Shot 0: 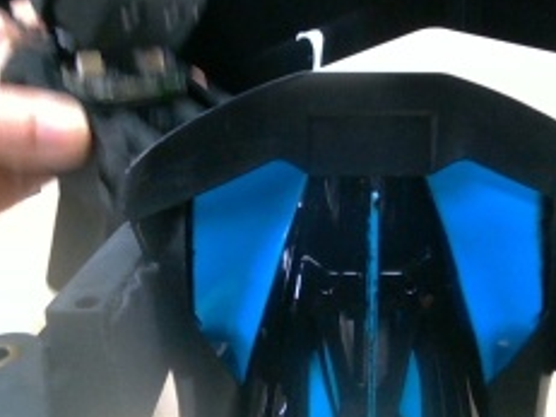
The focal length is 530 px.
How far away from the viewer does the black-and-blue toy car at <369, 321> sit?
82 millimeters.
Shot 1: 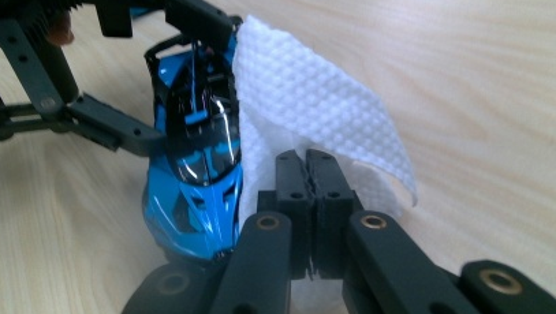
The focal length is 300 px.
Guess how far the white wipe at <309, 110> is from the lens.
84 millimeters.
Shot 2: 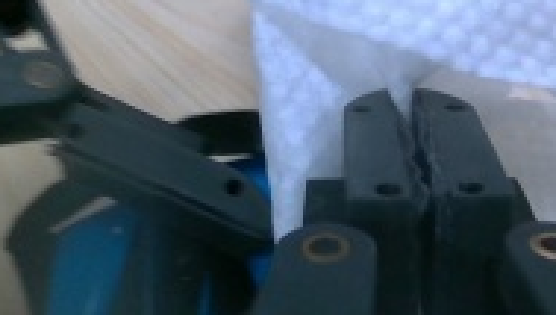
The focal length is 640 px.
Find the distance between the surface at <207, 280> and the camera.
123 millimeters.
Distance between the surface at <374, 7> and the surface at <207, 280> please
63 millimeters.
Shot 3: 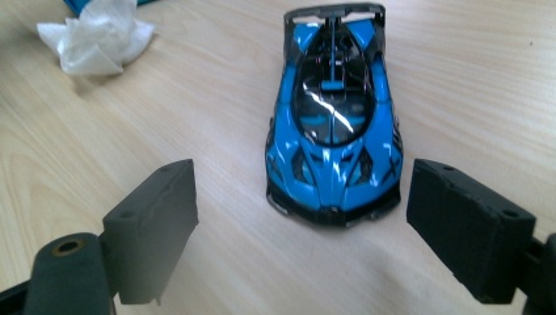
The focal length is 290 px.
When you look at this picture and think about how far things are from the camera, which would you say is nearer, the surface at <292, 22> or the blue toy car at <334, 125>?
The blue toy car at <334, 125>.
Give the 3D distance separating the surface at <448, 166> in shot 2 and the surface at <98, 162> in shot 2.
59 millimeters.
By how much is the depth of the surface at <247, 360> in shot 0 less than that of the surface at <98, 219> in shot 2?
63 millimeters.
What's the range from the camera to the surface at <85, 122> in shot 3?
211 millimeters.
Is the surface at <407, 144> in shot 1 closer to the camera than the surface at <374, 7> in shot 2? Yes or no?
No.
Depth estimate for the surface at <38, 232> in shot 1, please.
174 millimeters.
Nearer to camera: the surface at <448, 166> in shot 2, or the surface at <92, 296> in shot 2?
The surface at <448, 166> in shot 2.
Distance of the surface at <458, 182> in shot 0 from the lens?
72 millimeters.
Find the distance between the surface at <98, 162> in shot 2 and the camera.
107 millimeters.
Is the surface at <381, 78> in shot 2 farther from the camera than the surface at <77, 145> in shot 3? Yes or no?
No.
